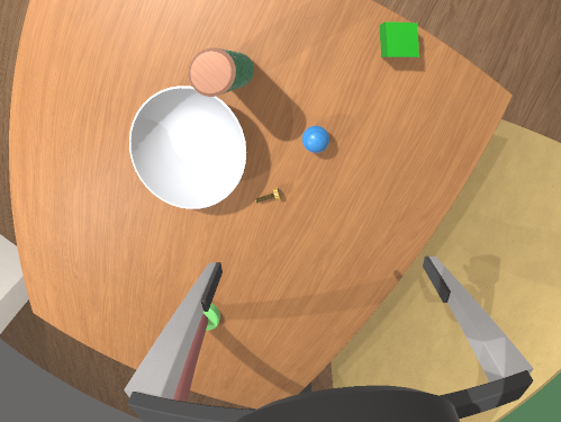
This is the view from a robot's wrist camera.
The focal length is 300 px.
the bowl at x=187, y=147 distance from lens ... 456 millimeters
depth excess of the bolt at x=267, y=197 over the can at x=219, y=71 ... 198 millimeters
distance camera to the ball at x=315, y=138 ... 403 millimeters
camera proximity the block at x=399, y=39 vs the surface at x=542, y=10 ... the block at x=399, y=39
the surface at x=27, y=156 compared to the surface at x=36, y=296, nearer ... the surface at x=27, y=156
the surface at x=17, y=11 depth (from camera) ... 1043 millimeters
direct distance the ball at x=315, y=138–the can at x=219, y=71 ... 171 millimeters
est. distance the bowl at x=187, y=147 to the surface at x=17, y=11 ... 1959 millimeters
